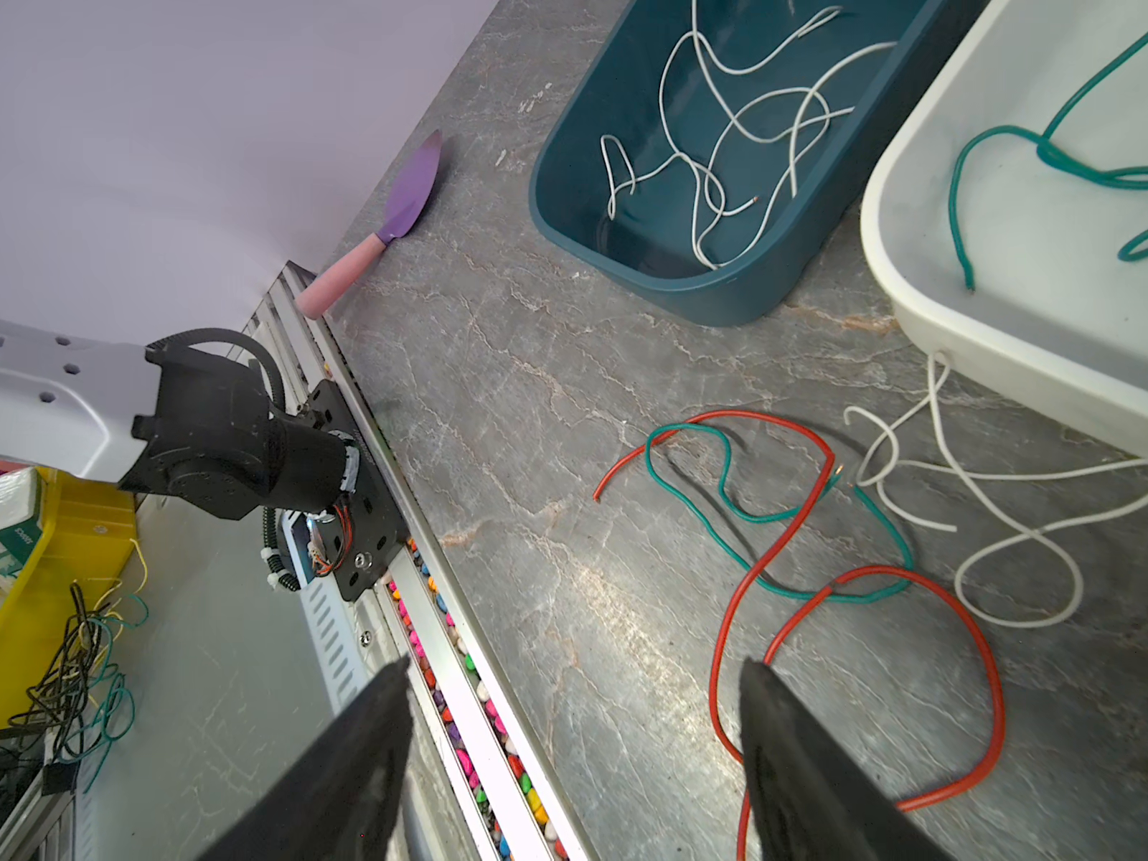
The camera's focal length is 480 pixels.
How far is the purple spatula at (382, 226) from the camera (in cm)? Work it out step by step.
True span ≈ 19.5 cm
Opposite edges: (310, 318), (440, 154)
Span in pixels = √((440 - 310)² + (318 - 154)²) = 209 px
Depth = focal length × true span / span in pixels = 480 × 19.5 / 209 = 44.8 cm
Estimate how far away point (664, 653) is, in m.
0.237
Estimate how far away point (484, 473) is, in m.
0.332
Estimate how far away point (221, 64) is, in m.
0.457
